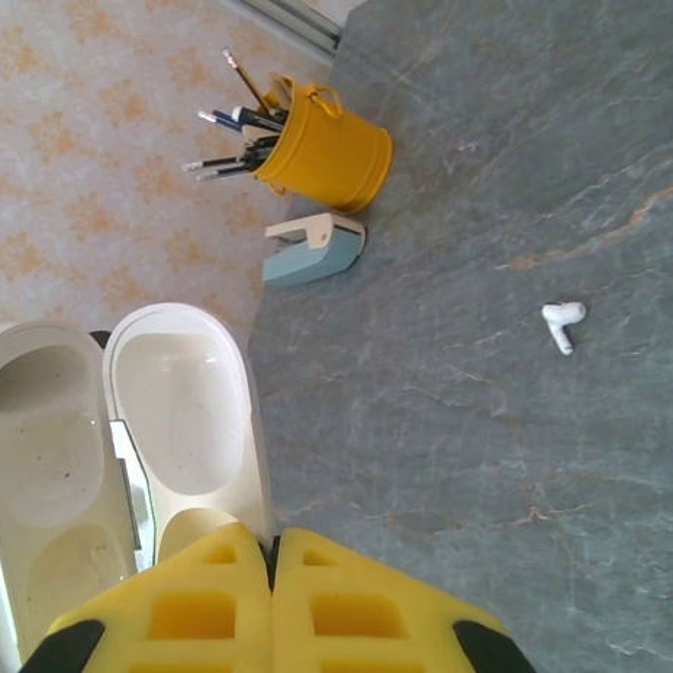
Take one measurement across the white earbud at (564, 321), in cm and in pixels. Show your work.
True size: about 3.1 cm
Edge pixels: (562, 303), (568, 355)
Apparent size = sqrt((568 - 562)^2 + (355 - 303)^2) = 52 px
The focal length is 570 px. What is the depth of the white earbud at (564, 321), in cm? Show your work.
Depth = focal length * true size / apparent size = 570 * 3.1 / 52 = 34.0 cm
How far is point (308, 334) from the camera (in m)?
0.597
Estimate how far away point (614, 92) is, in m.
0.352
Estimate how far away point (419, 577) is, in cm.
39.0
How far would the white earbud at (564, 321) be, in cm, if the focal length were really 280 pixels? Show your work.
Depth = focal length * true size / apparent size = 280 * 3.1 / 52 = 16.7 cm
